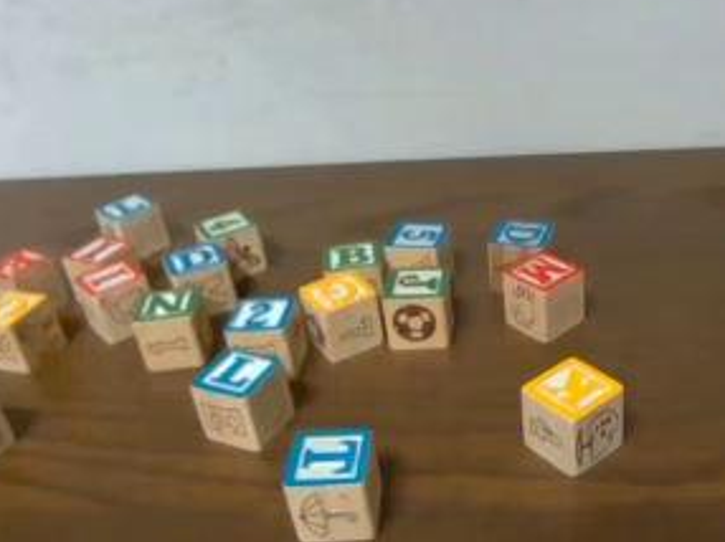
**If someone at the camera is told to take the rightmost of the two, which do they pick, the cube at x=242, y=386 or the yellow block at x=574, y=386?**
The yellow block.

**Which way should the camera pan to bring the cube at x=242, y=386 to the middle of the frame: left or right?**
Left.

**If you had to point to where the yellow block at x=574, y=386 isn't, would you point left or right of centre?**
Left.

